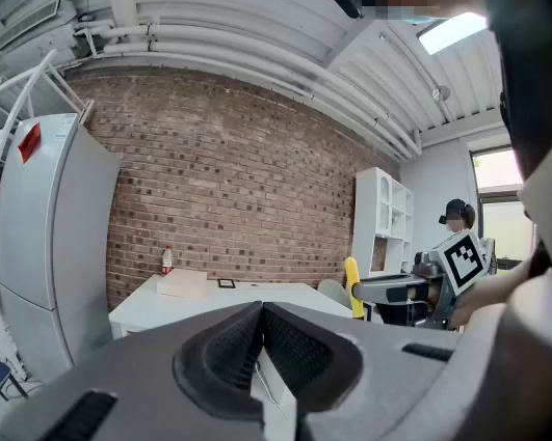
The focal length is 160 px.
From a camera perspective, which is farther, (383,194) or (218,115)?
(383,194)

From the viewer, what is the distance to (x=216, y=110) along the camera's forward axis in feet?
3.64

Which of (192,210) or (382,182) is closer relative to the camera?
(192,210)

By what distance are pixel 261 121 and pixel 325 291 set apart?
1.70m

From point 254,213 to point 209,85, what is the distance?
1239 millimetres

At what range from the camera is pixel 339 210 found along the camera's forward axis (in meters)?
1.60

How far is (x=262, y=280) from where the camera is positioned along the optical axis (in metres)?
1.22

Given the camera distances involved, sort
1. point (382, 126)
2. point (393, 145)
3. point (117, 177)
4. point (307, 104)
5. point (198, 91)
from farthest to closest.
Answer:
point (393, 145)
point (382, 126)
point (307, 104)
point (198, 91)
point (117, 177)

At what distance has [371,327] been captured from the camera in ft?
0.19

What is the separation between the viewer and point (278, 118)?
1.35 meters

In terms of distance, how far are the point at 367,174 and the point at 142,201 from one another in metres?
2.03

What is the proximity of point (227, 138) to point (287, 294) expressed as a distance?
1.28 meters

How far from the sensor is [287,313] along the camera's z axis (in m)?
0.09

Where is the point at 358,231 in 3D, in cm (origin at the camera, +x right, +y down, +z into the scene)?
(85.5, 11.4, 155.3)

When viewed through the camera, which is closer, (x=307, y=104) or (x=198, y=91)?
(x=198, y=91)

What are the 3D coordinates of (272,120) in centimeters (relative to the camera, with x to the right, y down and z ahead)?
(-1.5, -92.5, 132.2)

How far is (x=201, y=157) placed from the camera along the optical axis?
1.05 metres

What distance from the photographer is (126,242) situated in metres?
0.81

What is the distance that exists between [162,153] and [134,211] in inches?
18.55

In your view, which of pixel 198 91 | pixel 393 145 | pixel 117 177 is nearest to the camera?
pixel 117 177

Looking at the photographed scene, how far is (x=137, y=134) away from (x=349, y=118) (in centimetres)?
210.1

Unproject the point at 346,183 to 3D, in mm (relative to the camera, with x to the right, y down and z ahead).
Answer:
(787, -416, 1672)

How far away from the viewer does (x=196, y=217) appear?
3.392ft
